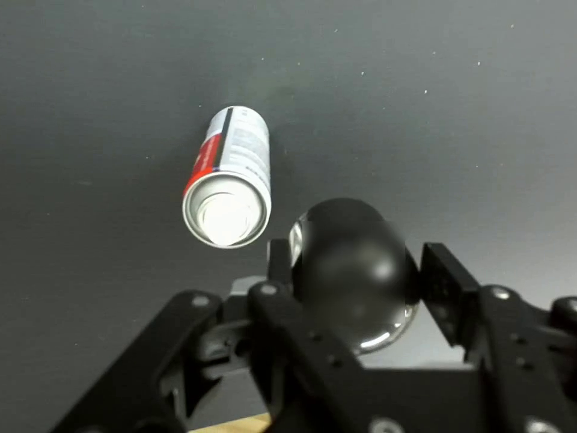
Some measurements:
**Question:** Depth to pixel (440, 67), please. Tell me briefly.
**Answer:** The camera sees pixel (440, 67) at a depth of 14 in.

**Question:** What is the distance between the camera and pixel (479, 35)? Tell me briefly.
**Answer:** Measured from the camera, pixel (479, 35) is 14 in away.

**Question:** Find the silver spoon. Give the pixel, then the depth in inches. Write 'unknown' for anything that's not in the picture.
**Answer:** unknown

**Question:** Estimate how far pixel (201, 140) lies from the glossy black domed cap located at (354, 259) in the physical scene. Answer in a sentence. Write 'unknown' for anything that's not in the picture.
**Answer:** Pixel (201, 140) lies at a distance from the glossy black domed cap located at (354, 259) of about 10 in.

